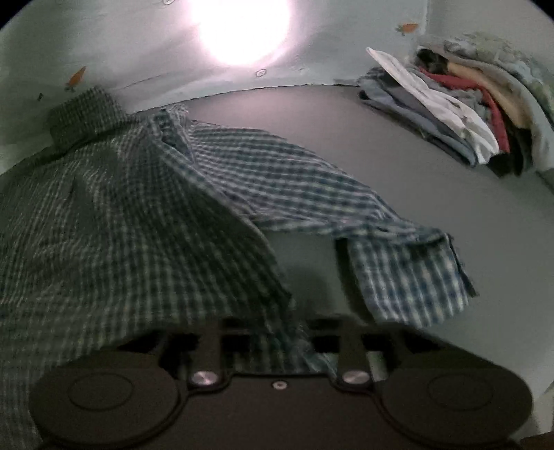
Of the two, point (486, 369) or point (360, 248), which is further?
point (360, 248)

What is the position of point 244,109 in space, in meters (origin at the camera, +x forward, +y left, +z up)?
(0.437, 0.072, 0.248)

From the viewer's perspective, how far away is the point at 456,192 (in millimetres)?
255

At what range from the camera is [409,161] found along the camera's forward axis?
0.974 ft

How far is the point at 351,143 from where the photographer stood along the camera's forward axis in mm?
327

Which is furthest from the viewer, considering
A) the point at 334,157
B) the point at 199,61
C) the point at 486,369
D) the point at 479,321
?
the point at 199,61

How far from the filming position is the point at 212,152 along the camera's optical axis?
0.311 m

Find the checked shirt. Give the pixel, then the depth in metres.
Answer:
[114,222], 0.215 metres

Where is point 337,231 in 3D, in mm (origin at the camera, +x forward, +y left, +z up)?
(178, -38, 7)

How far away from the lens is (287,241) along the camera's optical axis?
202 millimetres

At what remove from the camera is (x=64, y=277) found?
0.171 metres

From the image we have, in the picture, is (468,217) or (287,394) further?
(468,217)

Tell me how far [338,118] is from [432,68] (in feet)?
0.702

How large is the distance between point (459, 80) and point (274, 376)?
0.475 m

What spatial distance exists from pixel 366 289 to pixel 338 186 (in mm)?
87

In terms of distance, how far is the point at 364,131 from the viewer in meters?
0.359

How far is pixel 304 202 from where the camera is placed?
0.696 feet

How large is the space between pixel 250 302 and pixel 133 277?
0.329 ft
